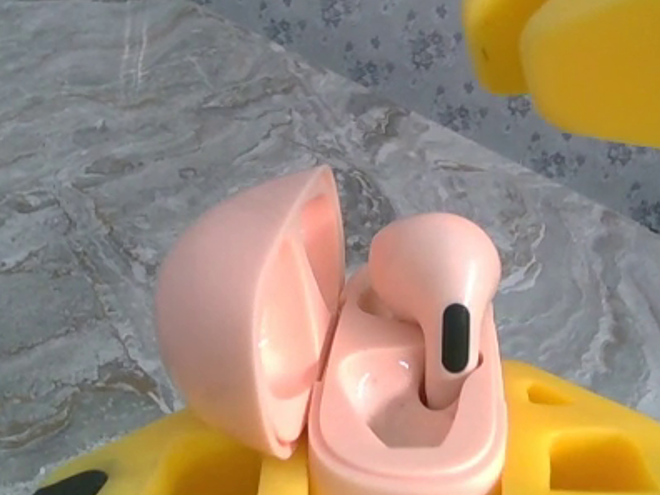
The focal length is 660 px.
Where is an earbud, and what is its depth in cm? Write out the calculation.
Position in the image: (435, 260)
Edge pixels: (410, 217), (477, 360)
Apparent span = √((477 − 410)² + (360 − 217)²) = 158 px
Real span ≈ 1.9 cm
Depth = focal length × real span ÷ apparent span = 660 × 1.9 ÷ 158 = 7.9 cm
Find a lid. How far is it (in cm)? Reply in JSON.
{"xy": [254, 275], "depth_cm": 6.4}
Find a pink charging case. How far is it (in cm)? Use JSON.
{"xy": [275, 350], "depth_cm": 6.5}
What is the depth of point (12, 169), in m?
0.435
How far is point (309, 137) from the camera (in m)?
0.569
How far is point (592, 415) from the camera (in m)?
0.071
